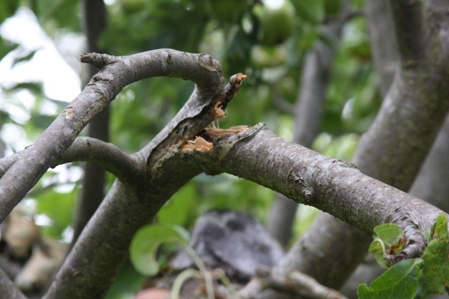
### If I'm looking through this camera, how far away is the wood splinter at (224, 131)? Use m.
1.094 m.

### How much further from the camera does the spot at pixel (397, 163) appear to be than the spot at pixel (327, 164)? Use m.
0.591 m.

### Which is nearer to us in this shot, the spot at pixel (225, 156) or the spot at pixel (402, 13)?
The spot at pixel (225, 156).

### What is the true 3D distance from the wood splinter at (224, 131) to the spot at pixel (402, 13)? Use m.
0.550 m.

